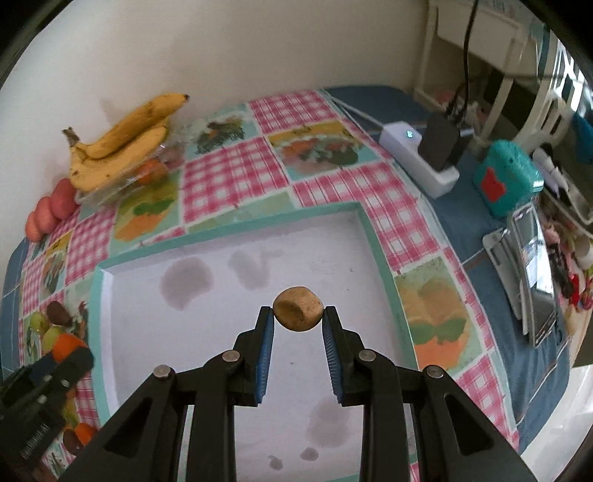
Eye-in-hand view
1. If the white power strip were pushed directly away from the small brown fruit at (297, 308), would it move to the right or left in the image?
Right.
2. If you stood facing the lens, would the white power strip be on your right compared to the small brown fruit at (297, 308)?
No.
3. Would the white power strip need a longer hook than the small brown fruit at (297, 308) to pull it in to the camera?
Yes.
